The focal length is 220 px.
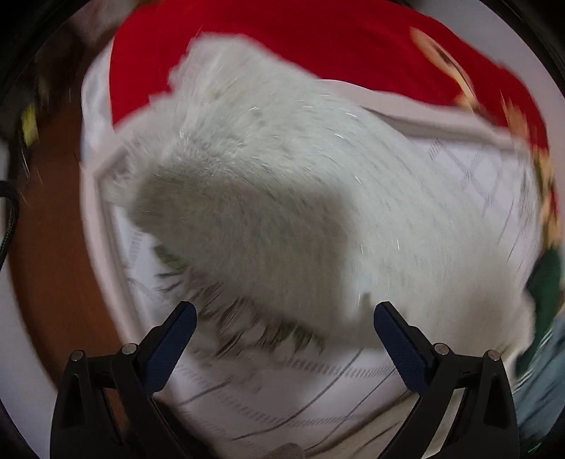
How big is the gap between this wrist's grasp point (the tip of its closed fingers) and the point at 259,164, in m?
0.08

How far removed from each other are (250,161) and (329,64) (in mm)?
117

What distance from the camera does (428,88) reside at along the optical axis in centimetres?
16.2

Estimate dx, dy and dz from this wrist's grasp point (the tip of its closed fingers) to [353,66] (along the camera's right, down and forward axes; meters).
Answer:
(0.060, -0.186, 0.015)

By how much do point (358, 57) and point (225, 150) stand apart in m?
0.16

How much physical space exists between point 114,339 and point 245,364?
0.14 m

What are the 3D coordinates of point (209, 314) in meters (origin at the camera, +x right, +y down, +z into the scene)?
(-0.056, 0.057, 0.147)

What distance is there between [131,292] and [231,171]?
133 millimetres

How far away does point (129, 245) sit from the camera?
14.8cm

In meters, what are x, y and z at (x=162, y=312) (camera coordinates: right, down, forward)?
(-0.099, 0.061, 0.149)

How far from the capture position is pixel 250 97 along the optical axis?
0.408ft

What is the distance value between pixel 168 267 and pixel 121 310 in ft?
0.23

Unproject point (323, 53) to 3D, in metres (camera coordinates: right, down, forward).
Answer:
(0.032, -0.158, 0.139)

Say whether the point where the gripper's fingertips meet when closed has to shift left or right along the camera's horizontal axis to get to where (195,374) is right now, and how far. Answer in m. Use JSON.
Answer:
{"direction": "left", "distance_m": 0.076}

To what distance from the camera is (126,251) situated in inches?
5.85

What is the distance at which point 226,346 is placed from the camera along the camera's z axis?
0.15m

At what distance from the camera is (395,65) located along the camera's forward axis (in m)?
0.15

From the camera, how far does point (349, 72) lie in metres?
0.14

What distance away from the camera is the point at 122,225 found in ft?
0.49

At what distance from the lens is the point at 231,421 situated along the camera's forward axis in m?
0.15

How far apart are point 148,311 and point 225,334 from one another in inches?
2.79
